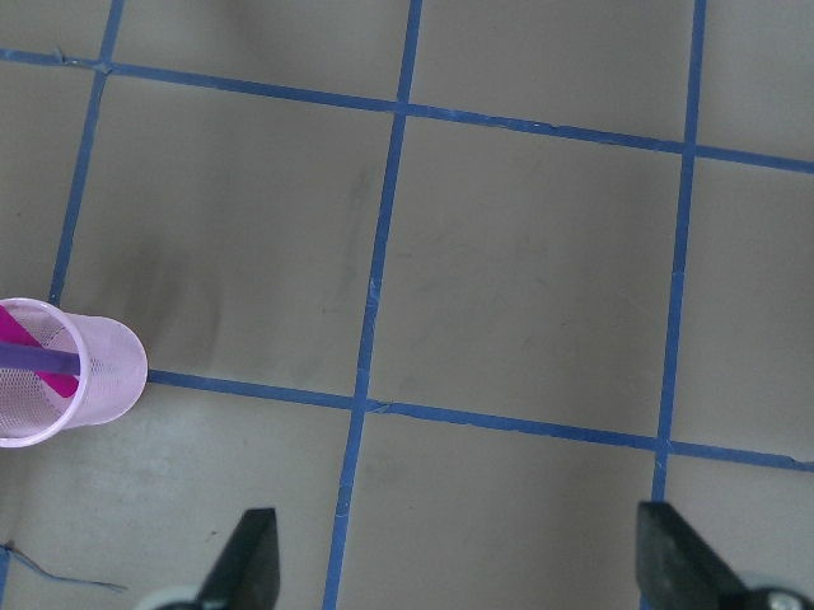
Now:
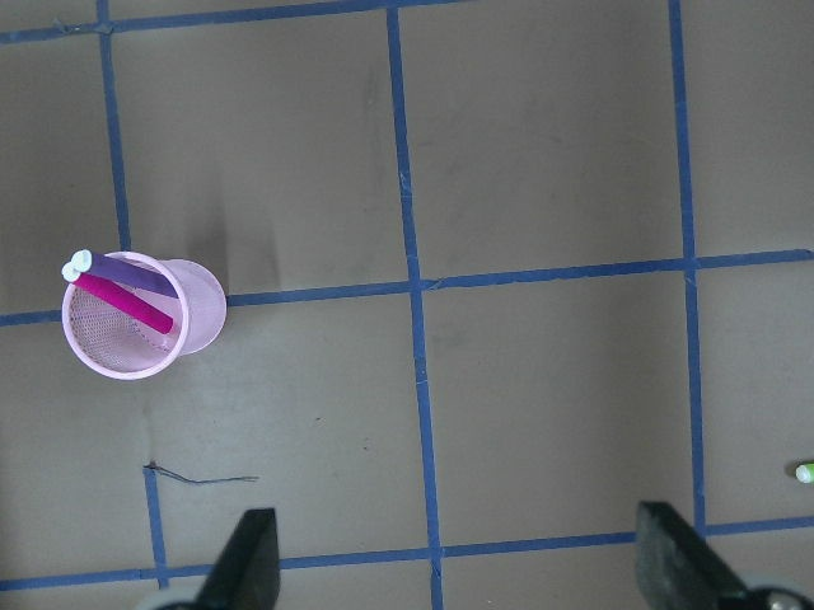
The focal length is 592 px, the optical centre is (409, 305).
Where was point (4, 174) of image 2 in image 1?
out of view
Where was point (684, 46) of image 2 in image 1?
[691, 217]
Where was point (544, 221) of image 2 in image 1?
[514, 365]
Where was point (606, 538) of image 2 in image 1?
out of view
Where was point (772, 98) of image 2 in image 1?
[774, 289]
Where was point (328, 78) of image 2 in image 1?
[319, 167]
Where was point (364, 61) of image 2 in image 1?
[359, 159]
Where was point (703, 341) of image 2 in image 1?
hidden
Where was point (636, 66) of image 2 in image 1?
[638, 226]
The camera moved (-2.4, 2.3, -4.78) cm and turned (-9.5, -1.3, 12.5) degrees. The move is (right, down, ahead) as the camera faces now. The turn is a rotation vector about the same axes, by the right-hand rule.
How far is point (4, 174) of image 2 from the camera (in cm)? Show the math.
Match in image 1: out of view, so can't triangulate
Depth ≈ 50.3 cm
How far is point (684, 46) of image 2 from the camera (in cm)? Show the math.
Match in image 1: (691, 217)
Lens distortion: small
With the camera's turn undone = (691, 217) rotated by (9.5, 1.3, -12.5) degrees = (683, 47)
Parallax in x = 683 − 684 = -1 px, too small to triangulate
Depth ≈ 49.3 cm
